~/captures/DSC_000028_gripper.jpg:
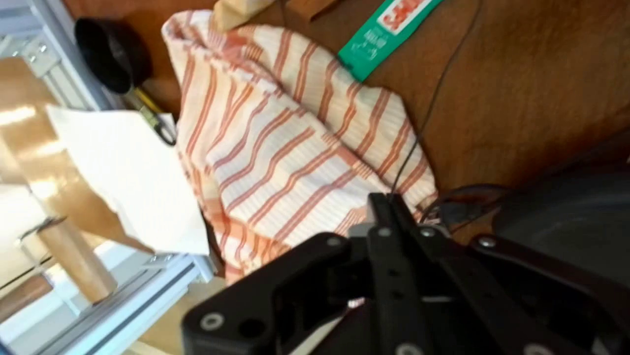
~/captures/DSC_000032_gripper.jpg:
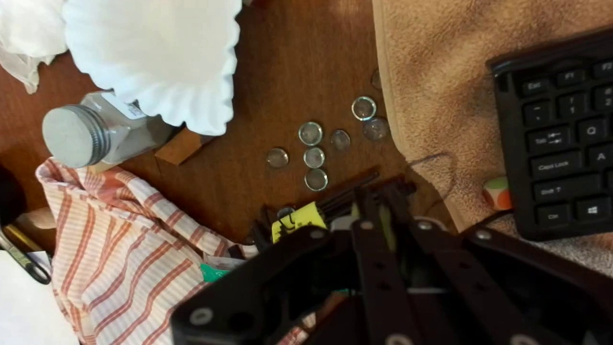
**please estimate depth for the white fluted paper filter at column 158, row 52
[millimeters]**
290 millimetres

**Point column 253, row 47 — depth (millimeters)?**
296 millimetres

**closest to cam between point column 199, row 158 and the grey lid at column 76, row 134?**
the grey lid at column 76, row 134

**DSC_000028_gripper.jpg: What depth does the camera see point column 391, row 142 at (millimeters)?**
329 millimetres

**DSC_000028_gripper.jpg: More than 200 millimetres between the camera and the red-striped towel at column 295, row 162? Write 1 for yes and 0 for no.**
1

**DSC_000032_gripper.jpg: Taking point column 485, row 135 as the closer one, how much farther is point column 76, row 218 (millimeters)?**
138 millimetres

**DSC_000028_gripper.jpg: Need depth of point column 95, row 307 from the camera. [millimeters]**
476 millimetres

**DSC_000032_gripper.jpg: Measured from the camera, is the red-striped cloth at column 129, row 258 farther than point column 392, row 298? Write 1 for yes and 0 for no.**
1

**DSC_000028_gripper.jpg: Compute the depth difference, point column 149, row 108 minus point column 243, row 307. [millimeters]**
362 millimetres

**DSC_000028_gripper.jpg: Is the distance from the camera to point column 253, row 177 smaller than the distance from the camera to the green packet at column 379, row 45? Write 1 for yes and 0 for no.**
0

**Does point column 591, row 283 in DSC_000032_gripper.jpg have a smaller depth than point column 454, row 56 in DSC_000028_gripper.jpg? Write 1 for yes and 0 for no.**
1

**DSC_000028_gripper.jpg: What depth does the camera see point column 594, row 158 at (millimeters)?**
268 millimetres

